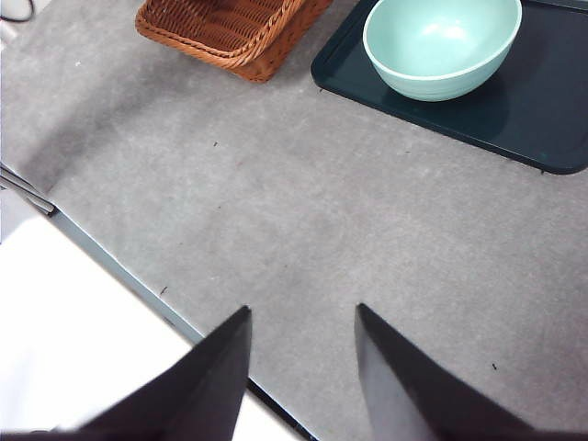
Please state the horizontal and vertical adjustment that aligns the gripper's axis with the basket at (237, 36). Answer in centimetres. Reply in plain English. To line the gripper up with the basket at (237, 36) in its own frame, it should move 7.4cm to the left and 9.6cm up.
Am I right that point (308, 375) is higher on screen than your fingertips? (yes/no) No.
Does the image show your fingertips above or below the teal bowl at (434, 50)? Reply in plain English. The fingertips appear below the teal bowl at (434, 50) in the image.
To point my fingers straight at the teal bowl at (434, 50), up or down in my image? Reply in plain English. In the wrist camera image, pointing straight at the teal bowl requires the gripper to move up.
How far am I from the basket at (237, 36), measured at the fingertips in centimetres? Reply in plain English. Distance from the claw tips to the basket is estimated at 44.0cm.
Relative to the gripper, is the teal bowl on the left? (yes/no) no
